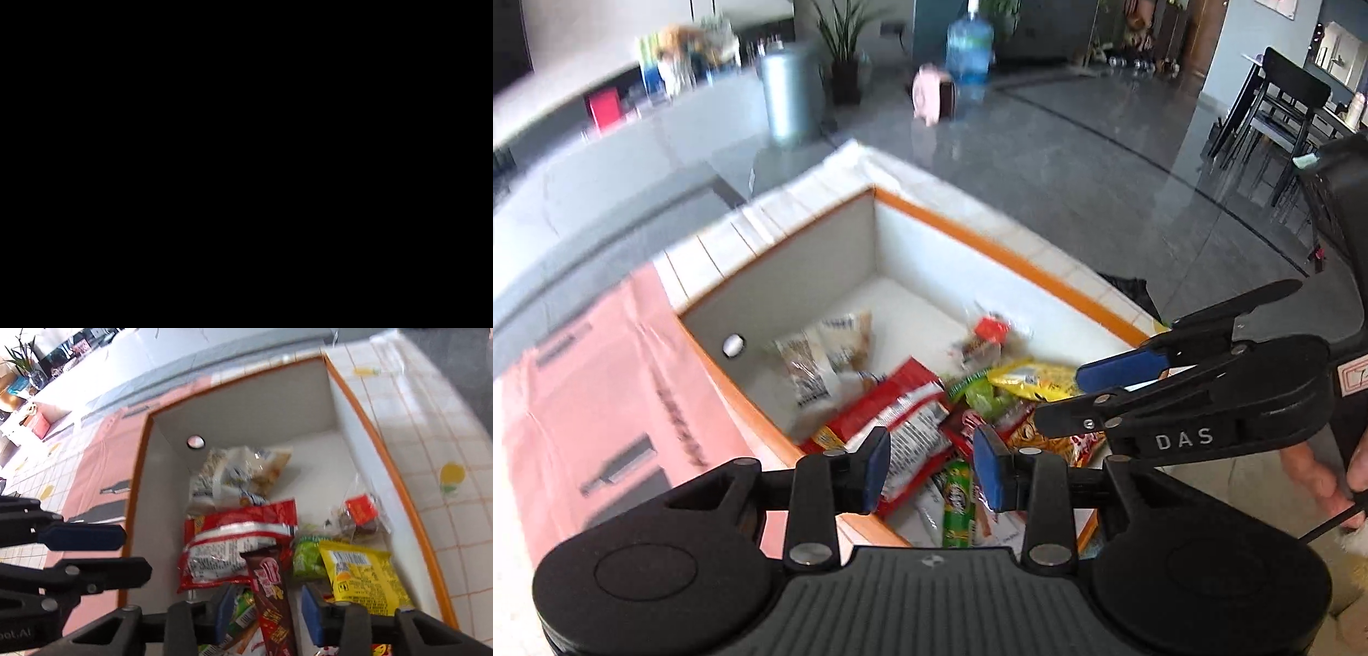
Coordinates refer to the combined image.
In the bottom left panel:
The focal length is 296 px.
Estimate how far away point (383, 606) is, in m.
0.194
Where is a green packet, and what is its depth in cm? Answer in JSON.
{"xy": [307, 560], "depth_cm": 24.7}
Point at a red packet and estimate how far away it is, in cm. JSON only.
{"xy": [234, 542], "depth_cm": 26.5}
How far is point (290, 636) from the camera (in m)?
0.229
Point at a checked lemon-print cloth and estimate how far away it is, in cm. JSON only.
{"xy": [470, 491], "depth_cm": 27.7}
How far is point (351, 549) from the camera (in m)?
0.240
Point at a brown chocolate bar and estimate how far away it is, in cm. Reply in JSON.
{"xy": [272, 597], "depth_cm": 23.4}
